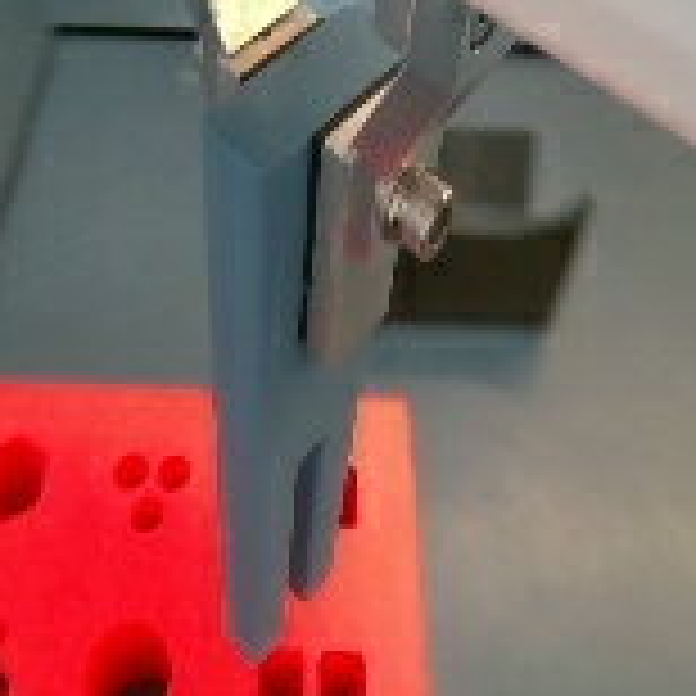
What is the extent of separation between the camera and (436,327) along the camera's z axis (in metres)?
0.452

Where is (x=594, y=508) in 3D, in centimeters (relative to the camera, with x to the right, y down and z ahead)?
(13.2, 6.6, 39.6)

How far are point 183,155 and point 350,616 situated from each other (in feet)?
1.029

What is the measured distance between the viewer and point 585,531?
0.389 metres

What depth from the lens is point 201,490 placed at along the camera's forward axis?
319 mm

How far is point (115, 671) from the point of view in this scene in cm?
29.6

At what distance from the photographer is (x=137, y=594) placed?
28.9 centimetres

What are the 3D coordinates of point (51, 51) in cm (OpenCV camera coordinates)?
(-24.2, -18.3, 56.8)

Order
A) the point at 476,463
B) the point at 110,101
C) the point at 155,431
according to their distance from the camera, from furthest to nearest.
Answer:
the point at 110,101
the point at 476,463
the point at 155,431

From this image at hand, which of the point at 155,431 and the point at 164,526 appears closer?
the point at 164,526

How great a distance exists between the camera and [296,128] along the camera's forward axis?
12.1 cm

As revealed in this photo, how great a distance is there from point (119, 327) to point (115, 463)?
122 millimetres

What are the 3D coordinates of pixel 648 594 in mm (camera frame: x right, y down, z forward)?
(152, 95, 373)

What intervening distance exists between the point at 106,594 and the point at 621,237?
0.385m

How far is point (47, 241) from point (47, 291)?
3.5 centimetres

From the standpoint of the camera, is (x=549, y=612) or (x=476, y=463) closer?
(x=549, y=612)

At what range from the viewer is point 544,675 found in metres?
0.345

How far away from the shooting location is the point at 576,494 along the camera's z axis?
1.312 ft

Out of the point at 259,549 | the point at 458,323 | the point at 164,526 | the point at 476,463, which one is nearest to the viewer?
the point at 259,549

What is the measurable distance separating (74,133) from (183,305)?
0.160 m

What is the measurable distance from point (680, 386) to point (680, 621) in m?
0.119

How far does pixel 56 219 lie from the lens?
470 mm

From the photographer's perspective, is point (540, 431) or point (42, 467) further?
point (540, 431)
